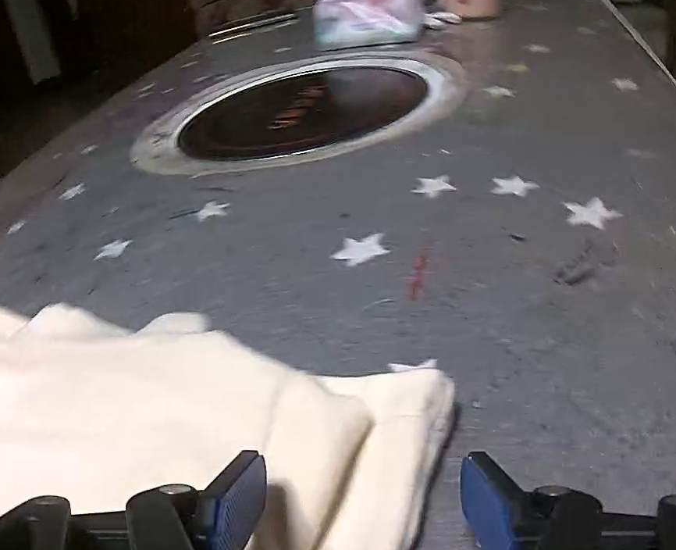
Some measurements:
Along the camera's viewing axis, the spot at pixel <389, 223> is 12 inches out.
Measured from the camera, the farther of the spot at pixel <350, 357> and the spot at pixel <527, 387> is the spot at pixel <350, 357>.
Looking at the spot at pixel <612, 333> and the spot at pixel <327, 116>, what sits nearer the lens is the spot at pixel <612, 333>.
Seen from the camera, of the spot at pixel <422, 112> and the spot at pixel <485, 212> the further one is the spot at pixel <422, 112>.
